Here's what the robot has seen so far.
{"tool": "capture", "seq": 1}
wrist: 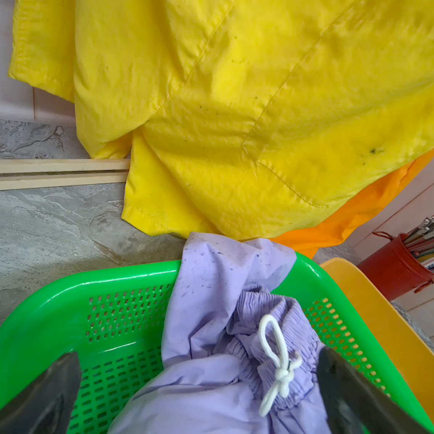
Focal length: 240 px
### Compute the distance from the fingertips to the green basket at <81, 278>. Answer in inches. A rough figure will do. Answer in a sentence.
The green basket at <81, 278> is located 6 in from the end effector's fingertips.

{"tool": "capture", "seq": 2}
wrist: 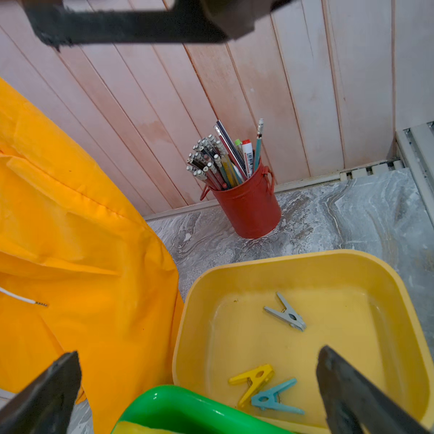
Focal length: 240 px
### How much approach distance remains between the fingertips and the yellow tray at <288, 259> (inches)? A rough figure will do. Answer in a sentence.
Along where the gripper points, the separation between its tips and the yellow tray at <288, 259> is 7 in.

